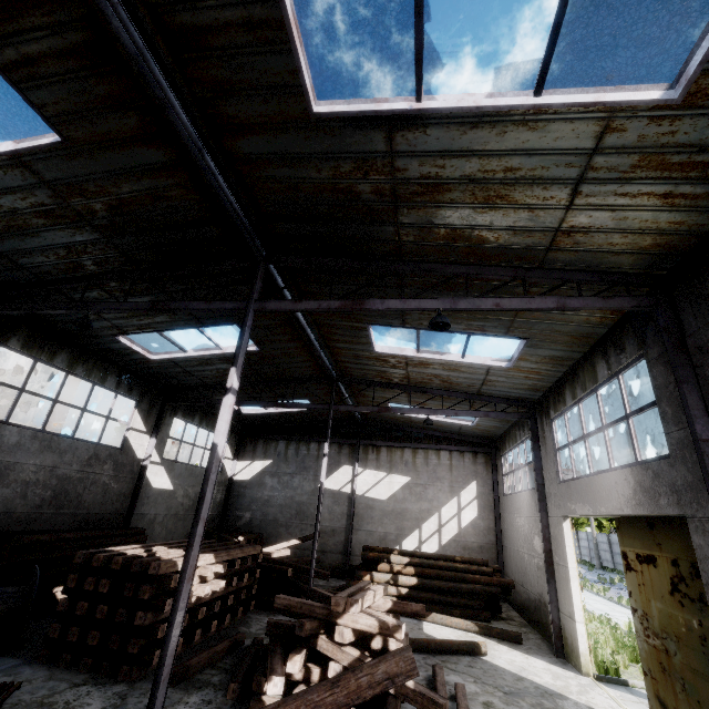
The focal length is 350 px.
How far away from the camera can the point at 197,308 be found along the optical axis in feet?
26.0

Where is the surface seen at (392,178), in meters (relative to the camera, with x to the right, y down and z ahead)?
(0.62, -2.85, 5.75)

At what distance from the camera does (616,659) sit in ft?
33.6

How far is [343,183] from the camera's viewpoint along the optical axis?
19.7ft

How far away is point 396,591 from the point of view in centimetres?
1438

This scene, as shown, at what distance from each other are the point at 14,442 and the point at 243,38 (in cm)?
1235

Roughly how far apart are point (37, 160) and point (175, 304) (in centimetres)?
326

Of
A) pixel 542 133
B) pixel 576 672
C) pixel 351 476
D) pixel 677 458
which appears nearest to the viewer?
pixel 542 133

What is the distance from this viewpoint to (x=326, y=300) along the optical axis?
7453 millimetres

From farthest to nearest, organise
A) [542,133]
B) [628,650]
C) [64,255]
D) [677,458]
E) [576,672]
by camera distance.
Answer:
[628,650] > [576,672] > [64,255] > [677,458] > [542,133]

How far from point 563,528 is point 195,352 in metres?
13.7

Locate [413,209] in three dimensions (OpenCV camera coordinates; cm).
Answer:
(104, -255, 625)

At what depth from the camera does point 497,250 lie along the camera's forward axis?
6758 mm

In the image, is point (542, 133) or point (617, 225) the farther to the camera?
point (617, 225)

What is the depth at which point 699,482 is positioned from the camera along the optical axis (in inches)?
220

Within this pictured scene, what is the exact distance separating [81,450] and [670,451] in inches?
649

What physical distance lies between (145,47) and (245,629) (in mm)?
13331

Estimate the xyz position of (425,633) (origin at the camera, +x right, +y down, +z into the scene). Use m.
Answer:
(2.34, 9.14, 11.63)

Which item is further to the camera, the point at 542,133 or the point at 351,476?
the point at 351,476

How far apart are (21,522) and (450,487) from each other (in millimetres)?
18286

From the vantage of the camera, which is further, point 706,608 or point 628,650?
point 628,650

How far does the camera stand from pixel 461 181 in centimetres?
554

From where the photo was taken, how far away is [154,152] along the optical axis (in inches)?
235
